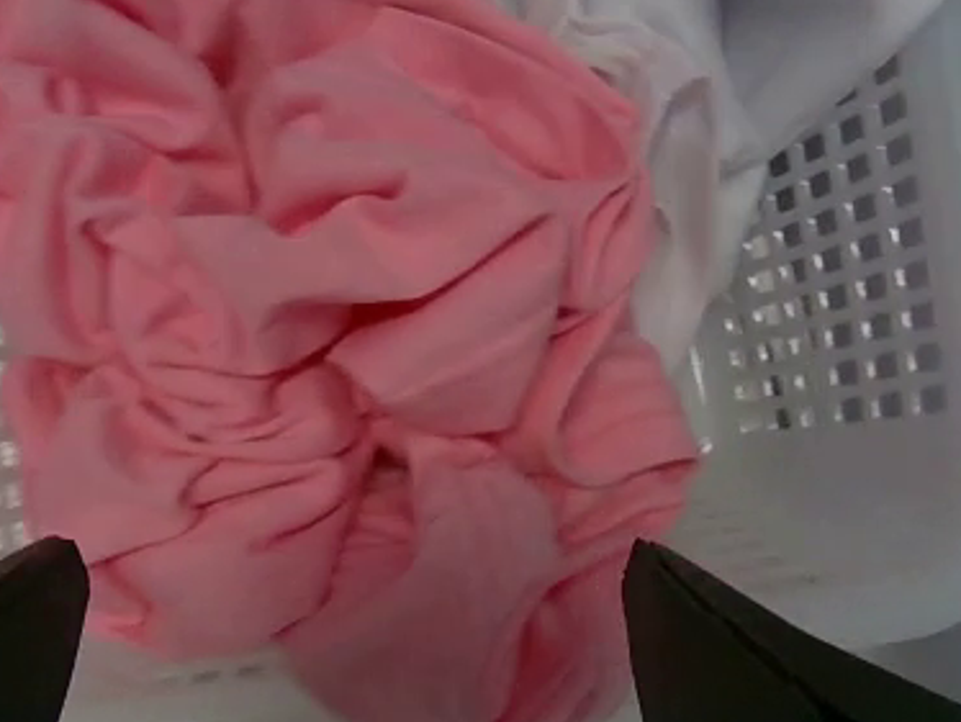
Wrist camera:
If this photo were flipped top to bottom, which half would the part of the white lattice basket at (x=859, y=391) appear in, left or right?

right

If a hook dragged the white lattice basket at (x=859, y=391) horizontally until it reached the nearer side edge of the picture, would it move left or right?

right

